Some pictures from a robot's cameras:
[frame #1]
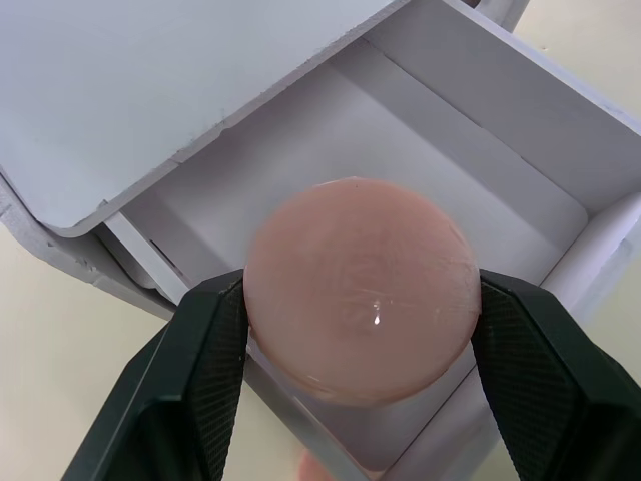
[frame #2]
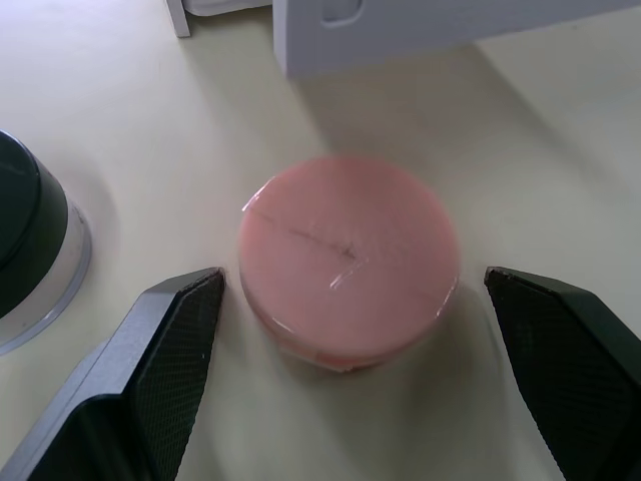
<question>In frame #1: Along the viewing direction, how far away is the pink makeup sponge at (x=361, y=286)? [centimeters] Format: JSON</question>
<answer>{"result_cm": 8.6}</answer>
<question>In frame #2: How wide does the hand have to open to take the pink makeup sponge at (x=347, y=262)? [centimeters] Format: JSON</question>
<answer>{"result_cm": 4.7}</answer>
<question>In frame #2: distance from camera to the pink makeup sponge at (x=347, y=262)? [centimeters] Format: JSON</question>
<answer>{"result_cm": 8.5}</answer>
